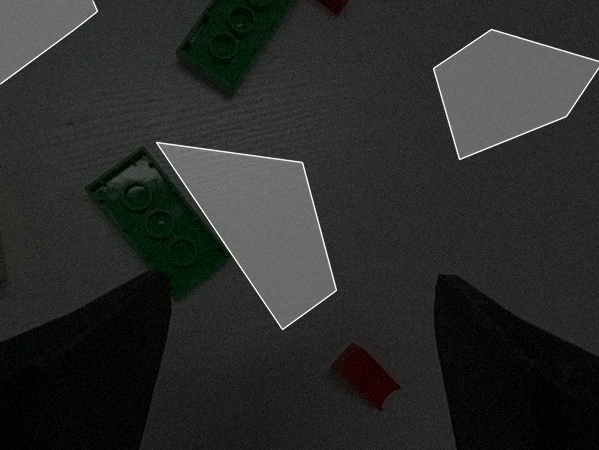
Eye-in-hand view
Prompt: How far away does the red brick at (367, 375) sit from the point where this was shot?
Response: 26.8 cm

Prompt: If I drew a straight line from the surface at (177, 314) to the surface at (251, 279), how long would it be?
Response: 3.8 cm

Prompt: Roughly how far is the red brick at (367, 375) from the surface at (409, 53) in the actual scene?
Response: 16.7 cm

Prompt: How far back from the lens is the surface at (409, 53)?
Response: 29.3 cm

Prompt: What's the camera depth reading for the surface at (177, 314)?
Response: 26.3 cm

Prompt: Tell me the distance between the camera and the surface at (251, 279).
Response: 27.0 cm

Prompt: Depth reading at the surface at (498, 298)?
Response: 29.7 cm

